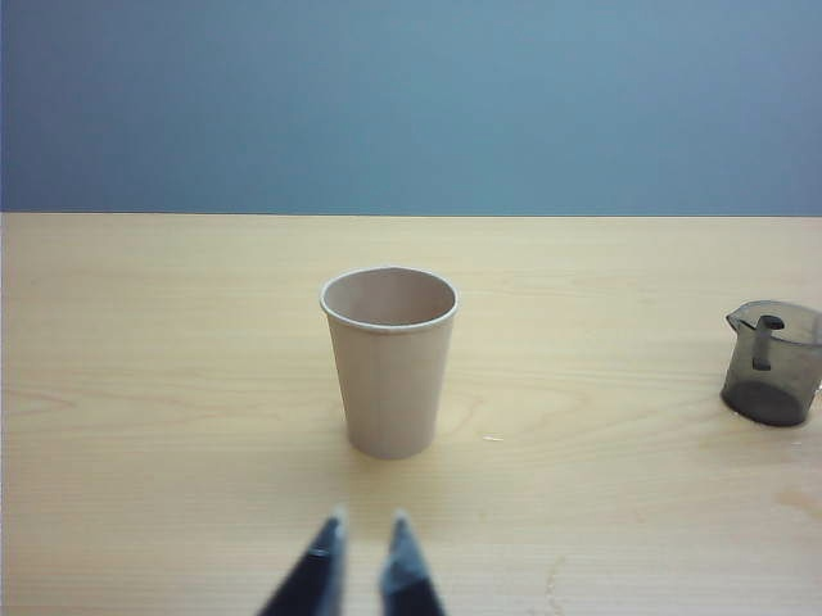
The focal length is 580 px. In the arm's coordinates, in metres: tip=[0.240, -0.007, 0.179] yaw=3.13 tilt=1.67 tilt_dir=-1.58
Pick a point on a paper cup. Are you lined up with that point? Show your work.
Paper cup: at (391, 359)
Where the gripper would land, going straight down: below the picture
Error right in the picture ~ -0.010 m
Error up in the picture ~ 0.188 m
Picture right, in the arm's axes = (cos(yaw), sin(yaw)) = (cos(3.13), sin(3.13)) = (-1.000, 0.012)
Picture up, in the arm's axes = (-sin(yaw), cos(yaw)) = (-0.012, -1.000)
Move = error right * picture right + error up * picture up = -0.010 * (-1.000, 0.012) + 0.188 * (-0.012, -1.000) = (0.008, -0.188) m
Target = tip + move = (0.240, -0.007) + (0.008, -0.188) = (0.248, -0.195) m
Length of the move = sqrt(0.008**2 + (-0.188)**2) = 0.188 m
Lined up (within 0.02 m)? 0.188 >= 0.02, so no
